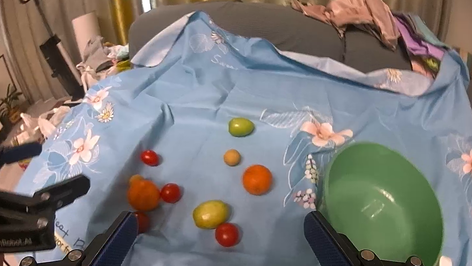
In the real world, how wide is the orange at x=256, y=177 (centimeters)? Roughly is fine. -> 4 centimeters, roughly.
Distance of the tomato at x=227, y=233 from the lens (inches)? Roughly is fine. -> Roughly 9 inches.
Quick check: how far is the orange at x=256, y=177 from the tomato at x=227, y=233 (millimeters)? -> About 85 millimeters apart.
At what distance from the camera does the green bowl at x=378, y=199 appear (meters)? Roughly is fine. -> 0.25 meters from the camera.
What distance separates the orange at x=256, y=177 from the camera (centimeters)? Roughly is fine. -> I'd estimate 26 centimeters.
